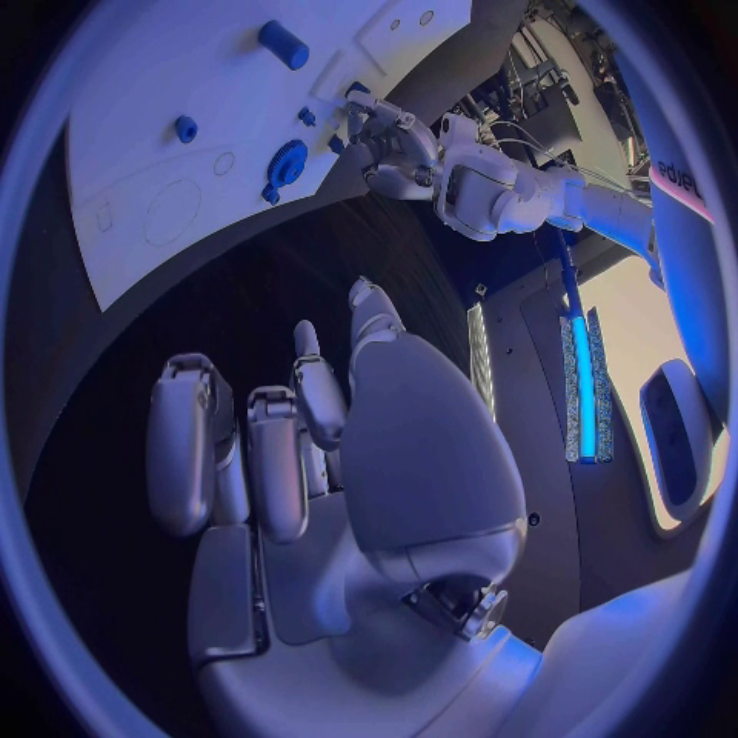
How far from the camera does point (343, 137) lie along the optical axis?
26.7 centimetres

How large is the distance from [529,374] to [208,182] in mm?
2071

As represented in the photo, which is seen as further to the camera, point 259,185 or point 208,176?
point 259,185

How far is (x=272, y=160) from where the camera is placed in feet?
0.65

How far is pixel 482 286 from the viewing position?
2.24 metres

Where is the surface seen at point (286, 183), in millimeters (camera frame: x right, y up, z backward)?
(-107, 208, -236)

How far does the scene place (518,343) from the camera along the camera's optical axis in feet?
5.50

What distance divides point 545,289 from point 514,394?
1202mm

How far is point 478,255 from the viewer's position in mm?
2097

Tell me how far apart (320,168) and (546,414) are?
1.81m

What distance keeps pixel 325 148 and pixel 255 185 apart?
0.13 meters

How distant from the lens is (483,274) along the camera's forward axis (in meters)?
2.17

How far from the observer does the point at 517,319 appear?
182.6 cm

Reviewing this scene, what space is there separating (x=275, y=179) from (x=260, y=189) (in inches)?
1.19

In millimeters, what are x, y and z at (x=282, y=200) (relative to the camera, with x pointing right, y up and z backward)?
(-143, 236, -303)

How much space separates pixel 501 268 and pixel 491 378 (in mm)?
1236

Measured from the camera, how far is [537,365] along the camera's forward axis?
1438 mm

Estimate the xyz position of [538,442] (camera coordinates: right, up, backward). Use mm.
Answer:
(1272, -427, -1149)

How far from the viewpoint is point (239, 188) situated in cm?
18.9
